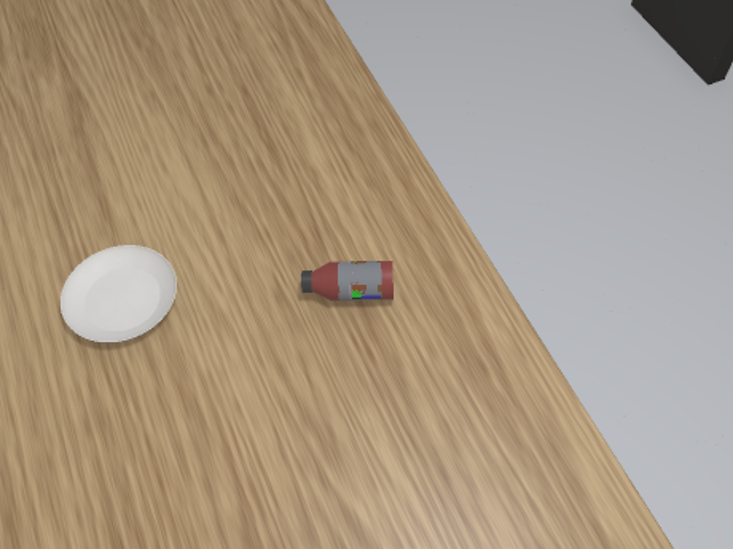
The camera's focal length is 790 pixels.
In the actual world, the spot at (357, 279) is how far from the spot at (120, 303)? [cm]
32.0
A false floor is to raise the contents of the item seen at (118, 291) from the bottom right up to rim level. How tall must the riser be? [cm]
1.7
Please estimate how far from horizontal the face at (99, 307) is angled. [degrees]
0
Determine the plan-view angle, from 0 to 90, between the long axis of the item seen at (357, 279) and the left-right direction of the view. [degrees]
0
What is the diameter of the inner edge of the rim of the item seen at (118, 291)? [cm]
14.8
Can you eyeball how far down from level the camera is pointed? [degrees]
57
